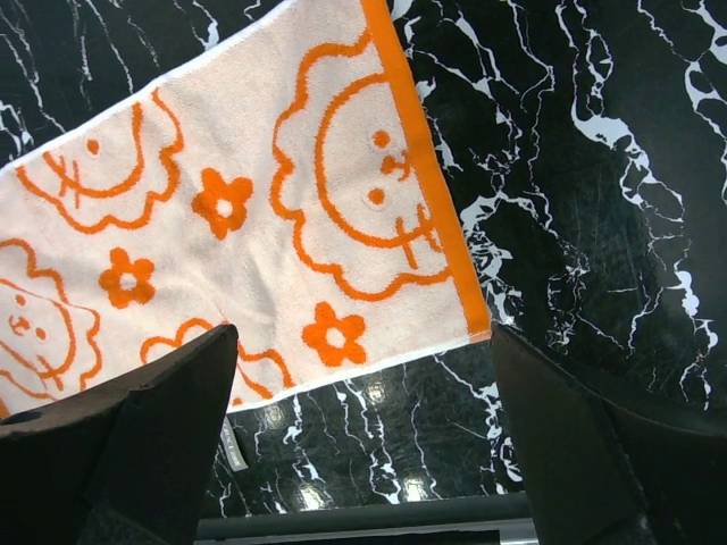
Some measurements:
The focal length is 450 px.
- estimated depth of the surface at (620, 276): 26 cm
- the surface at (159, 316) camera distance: 35 cm
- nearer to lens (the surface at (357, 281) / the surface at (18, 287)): the surface at (357, 281)
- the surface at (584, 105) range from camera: 24 cm
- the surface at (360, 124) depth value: 27 cm
